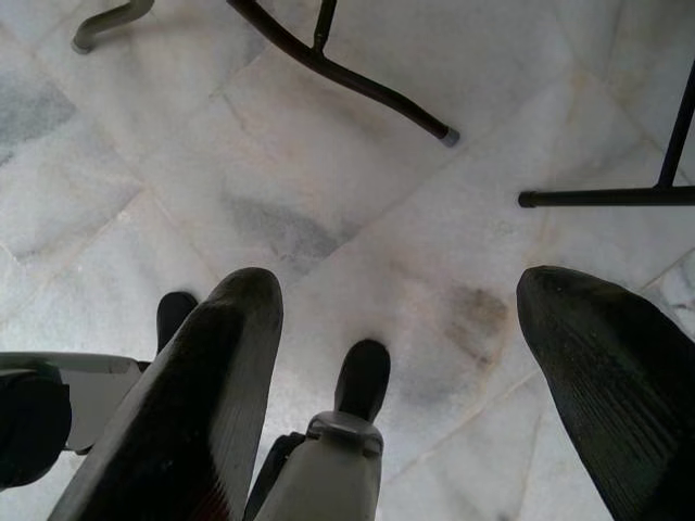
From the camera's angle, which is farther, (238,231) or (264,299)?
(238,231)

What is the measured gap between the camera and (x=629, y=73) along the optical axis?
2.129 feet

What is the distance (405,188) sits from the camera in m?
0.665

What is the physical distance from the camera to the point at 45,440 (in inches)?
13.27

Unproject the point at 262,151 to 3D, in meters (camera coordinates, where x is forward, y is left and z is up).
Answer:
(0.687, 0.133, 0.168)

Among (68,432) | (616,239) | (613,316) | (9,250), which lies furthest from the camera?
(9,250)

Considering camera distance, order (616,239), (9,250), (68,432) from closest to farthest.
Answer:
1. (68,432)
2. (616,239)
3. (9,250)

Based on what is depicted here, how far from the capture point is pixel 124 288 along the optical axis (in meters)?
0.694

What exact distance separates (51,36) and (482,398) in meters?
0.907

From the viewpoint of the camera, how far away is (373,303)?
2.165 ft

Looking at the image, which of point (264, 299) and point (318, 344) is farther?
point (318, 344)

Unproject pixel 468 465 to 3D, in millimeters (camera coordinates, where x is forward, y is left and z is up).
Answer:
(638, -177, -300)

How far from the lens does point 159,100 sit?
70.8cm

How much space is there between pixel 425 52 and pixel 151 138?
454 mm

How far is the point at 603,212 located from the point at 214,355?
0.706 m

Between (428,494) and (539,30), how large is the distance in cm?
71.4

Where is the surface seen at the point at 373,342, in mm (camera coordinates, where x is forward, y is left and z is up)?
(656, -39, -125)

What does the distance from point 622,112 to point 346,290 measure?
0.488 metres

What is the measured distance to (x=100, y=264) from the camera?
701 mm

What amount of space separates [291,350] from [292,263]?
0.433 feet

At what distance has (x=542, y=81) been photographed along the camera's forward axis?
2.161 ft

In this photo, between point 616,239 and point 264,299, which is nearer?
point 264,299

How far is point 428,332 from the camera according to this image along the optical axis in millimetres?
651
